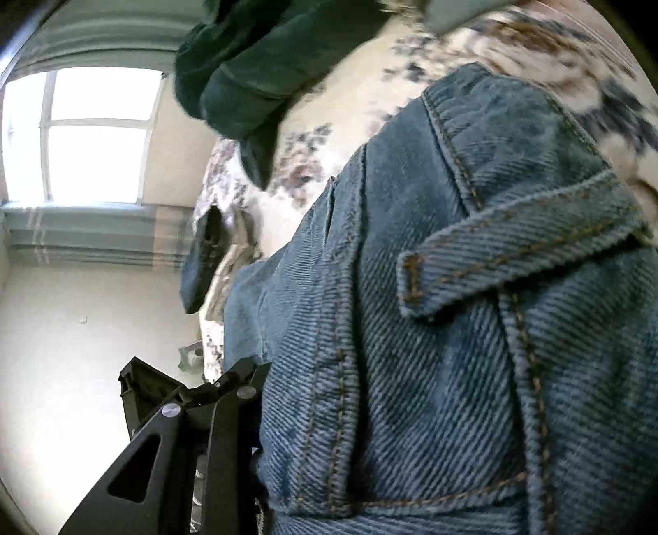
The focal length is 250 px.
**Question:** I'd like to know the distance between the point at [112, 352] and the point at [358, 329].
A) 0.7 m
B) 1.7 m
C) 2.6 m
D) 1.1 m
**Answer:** C

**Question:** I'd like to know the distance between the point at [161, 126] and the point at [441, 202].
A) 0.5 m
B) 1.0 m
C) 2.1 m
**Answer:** C

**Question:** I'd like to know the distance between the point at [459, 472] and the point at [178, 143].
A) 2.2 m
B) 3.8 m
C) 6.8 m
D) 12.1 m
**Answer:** A

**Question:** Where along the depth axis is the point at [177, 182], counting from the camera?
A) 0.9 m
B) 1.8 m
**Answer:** B

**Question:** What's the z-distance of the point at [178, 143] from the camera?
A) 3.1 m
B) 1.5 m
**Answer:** B

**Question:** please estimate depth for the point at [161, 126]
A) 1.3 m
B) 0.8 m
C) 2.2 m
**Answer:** A

